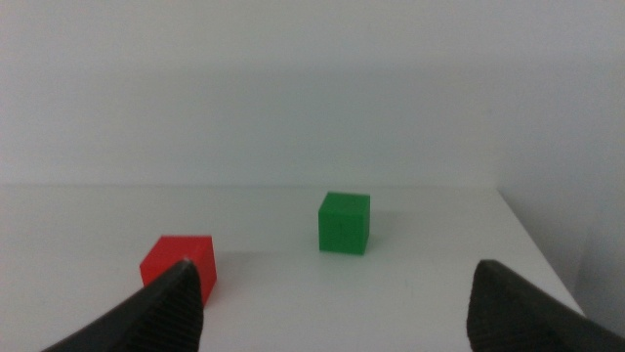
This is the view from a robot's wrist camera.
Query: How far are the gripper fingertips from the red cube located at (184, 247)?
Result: about 32.5 cm
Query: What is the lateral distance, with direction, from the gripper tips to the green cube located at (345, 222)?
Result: right 2.7 cm
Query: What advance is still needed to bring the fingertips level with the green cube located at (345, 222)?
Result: about 32.9 cm
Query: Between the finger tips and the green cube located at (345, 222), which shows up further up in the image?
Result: the green cube located at (345, 222)
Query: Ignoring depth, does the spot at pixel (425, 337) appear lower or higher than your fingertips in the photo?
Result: lower
